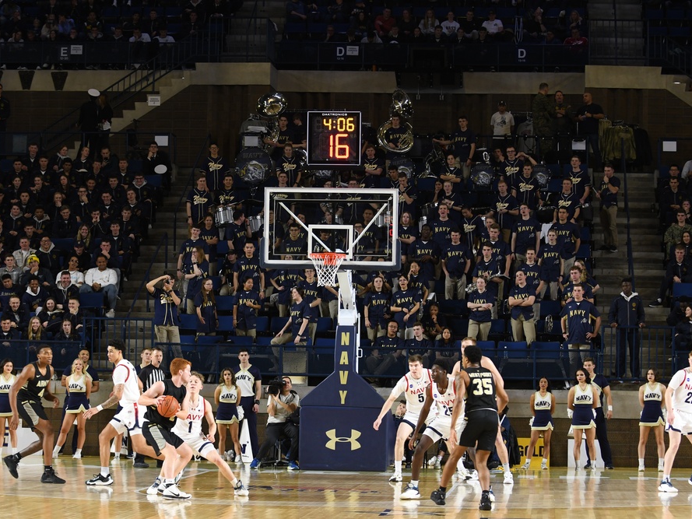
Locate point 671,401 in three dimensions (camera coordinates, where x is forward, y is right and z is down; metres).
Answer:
(17.26, 4.69, 2.04)

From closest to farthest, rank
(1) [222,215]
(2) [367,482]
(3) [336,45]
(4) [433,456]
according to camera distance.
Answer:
1. (2) [367,482]
2. (4) [433,456]
3. (1) [222,215]
4. (3) [336,45]

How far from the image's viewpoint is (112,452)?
22.7 m

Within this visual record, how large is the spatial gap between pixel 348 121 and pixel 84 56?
47.9ft

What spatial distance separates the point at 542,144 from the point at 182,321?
9.90 m

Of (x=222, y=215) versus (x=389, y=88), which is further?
(x=389, y=88)

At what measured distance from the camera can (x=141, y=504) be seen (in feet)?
49.5

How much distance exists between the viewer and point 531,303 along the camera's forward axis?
22.6 meters

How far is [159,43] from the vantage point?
31736mm

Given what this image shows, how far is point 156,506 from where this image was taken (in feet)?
48.9

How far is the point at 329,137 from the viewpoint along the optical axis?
63.3 ft

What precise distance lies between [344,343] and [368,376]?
9.51 ft

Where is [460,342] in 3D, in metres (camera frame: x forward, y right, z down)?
(22.51, 2.15, 1.57)

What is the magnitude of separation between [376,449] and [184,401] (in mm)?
4713

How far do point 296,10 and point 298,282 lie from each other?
10674 mm

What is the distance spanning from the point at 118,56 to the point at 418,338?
13.8 m

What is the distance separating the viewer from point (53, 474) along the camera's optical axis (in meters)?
17.4

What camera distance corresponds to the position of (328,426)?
63.3ft

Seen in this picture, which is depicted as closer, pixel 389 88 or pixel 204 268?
pixel 204 268

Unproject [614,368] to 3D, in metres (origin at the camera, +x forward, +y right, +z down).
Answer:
(22.44, 5.03, 2.04)

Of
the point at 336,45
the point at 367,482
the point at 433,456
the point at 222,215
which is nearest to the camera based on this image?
the point at 367,482

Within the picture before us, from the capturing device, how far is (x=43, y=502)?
1512 cm

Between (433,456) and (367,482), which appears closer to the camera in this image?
(367,482)
